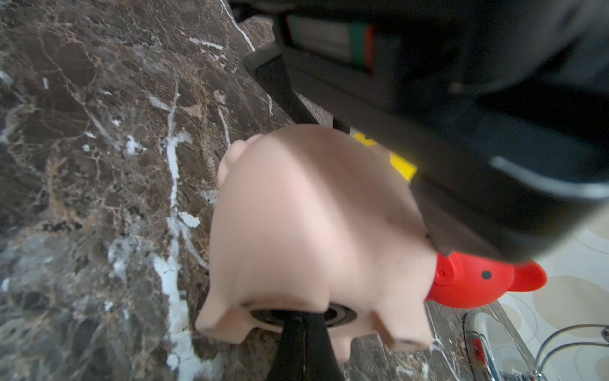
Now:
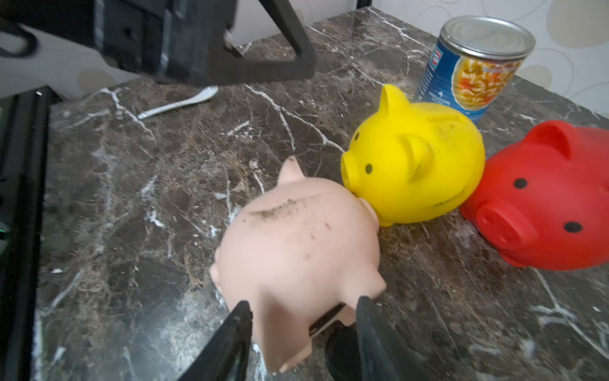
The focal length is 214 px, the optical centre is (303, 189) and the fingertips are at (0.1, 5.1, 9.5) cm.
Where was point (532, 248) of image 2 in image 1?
[455, 285]
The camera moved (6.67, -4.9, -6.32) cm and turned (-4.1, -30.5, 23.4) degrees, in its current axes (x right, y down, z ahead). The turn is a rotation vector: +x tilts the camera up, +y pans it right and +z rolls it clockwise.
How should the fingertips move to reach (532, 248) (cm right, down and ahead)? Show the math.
Same point in image 1: (455, 285)
Lens distortion: small
With the camera's turn undone = (455, 285) rotated by (4.1, 30.5, -23.4) degrees = (839, 182)
Disparity in x = 839 - 532 = 307 px
Pixels from centre = 839 - 303 = 536 px
Depth = (focal length * move right - pixels from centre * move ahead) / disparity = (214 * 6.67 - 536 * (-6.32)) / 307 = (1427.38 - (-3387.52)) / 307 = 4814.9 / 307 = 15.7 cm
Right of the camera ~ 17.0 cm
Down from the camera ~ 4.0 cm
Offset = (right, down, depth) - fingertips = (17.0, 4.0, 15.7) - (0.1, 5.1, 9.5) = (16.9, -1.1, 6.2) cm
Between the fingers? no
